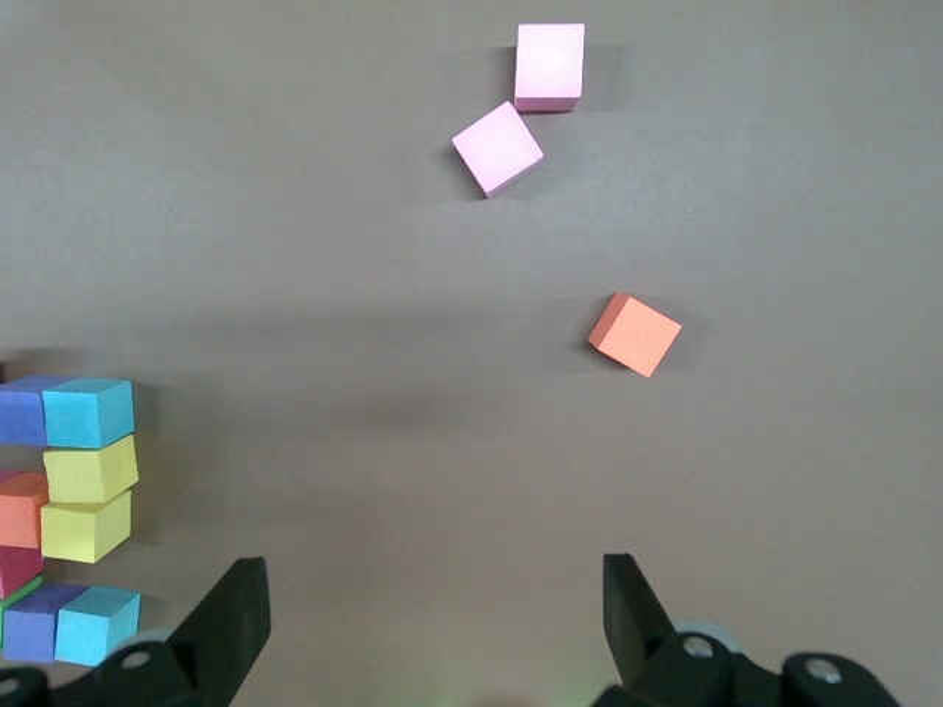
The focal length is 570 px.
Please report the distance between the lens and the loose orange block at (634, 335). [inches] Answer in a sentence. The camera is separated from the loose orange block at (634, 335) by 21 inches.
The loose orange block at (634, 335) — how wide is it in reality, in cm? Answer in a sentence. Edge to edge, the loose orange block at (634, 335) spans 8 centimeters.
